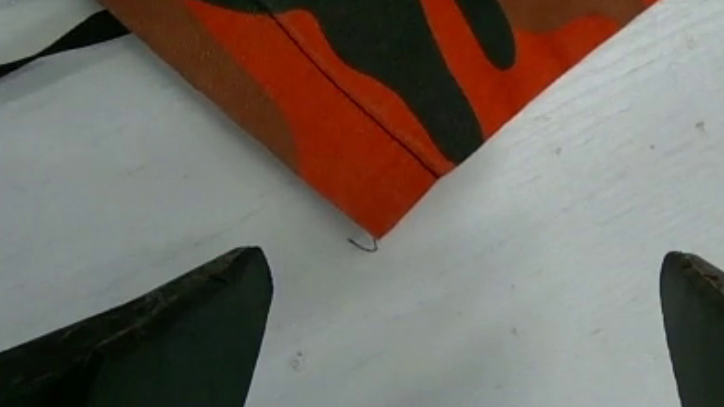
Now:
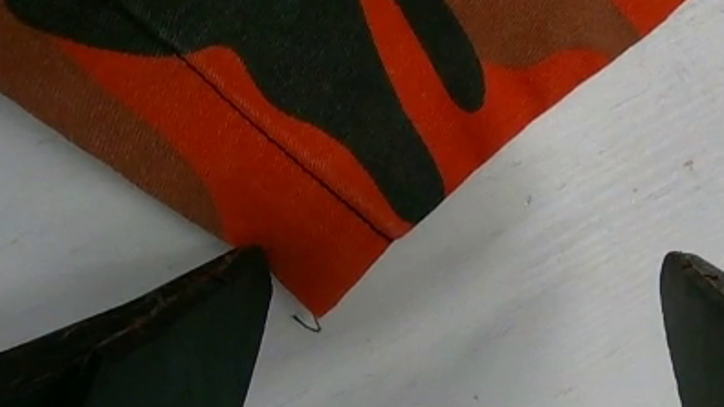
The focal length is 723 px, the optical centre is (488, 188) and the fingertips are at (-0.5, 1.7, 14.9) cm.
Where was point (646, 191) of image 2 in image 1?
[662, 148]
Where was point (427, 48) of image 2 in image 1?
[467, 16]
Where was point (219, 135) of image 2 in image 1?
[298, 82]
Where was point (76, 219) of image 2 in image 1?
[189, 147]
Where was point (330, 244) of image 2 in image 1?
[387, 176]
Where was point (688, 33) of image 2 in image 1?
[694, 8]
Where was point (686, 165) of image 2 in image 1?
[697, 126]
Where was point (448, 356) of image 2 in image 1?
[488, 288]
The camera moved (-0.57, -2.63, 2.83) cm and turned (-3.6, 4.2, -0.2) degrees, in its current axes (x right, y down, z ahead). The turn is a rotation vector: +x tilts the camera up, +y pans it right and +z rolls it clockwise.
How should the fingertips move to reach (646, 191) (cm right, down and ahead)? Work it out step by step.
Match in image 1: (662, 148)
Lens distortion: small
With the camera's turn undone = (662, 148) rotated by (3.6, -4.2, 0.2) degrees = (608, 104)
Parallax in y = 104 - 191 = -87 px
Pixels from centre = 104 - 188 = -84 px
Depth = (focal length · move down - pixels from centre · move ahead) / parallax = (723 · (-2.63) - (-84) · 2.83) / (-87) = (-1901.49 - (-237.72)) / (-87) = -1663.77 / (-87) = 19.1 cm
Right of the camera = (x - centre x) · depth / focal length = (646 - 488) · 19.1 / 723 = 4.2 cm
Down from the camera = (y - centre y) · depth / focal length = (191 - 188) · 19.1 / 723 = 0.1 cm
Offset = (right, down, depth) - fingertips = (4.2, 0.1, 19.1) - (-0.5, 1.7, 14.9) = (4.7, -1.6, 4.2) cm
Between the fingers? no
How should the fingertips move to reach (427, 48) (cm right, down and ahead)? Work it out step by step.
Match in image 1: (467, 16)
Lens distortion: small
With the camera's turn undone = (467, 16) rotated by (3.6, -4.2, 0.2) degrees = (414, -34)
Parallax in y = -34 - 48 = -82 px
Pixels from centre = -34 - 188 = -222 px
Depth = (focal length · move down - pixels from centre · move ahead) / parallax = (723 · (-2.63) - (-222) · 2.83) / (-82) = (-1901.49 - (-628.26)) / (-82) = -1273.23 / (-82) = 15.5 cm
Right of the camera = (x - centre x) · depth / focal length = (427 - 488) · 15.5 / 723 = -1.3 cm
Down from the camera = (y - centre y) · depth / focal length = (48 - 188) · 15.5 / 723 = -3.0 cm
Offset = (right, down, depth) - fingertips = (-1.3, -3.0, 15.5) - (-0.5, 1.7, 14.9) = (-0.8, -4.7, 0.6) cm
Between the fingers? no
